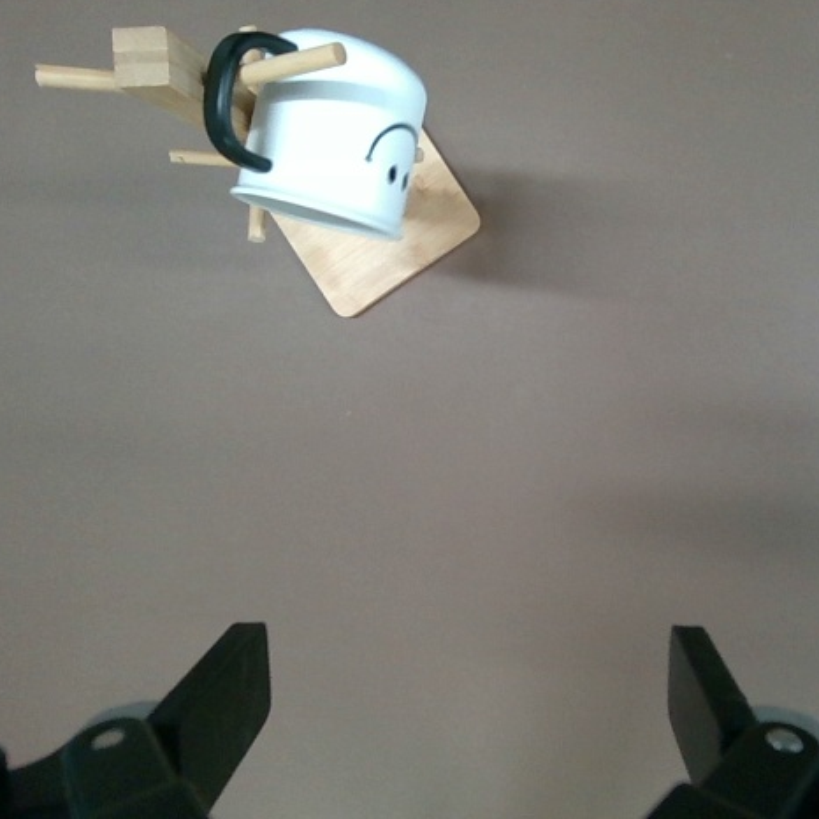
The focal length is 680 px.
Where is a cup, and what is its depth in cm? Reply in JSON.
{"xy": [327, 152], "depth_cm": 34.4}
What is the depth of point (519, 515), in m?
0.652
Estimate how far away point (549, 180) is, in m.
0.616
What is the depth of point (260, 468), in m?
0.671
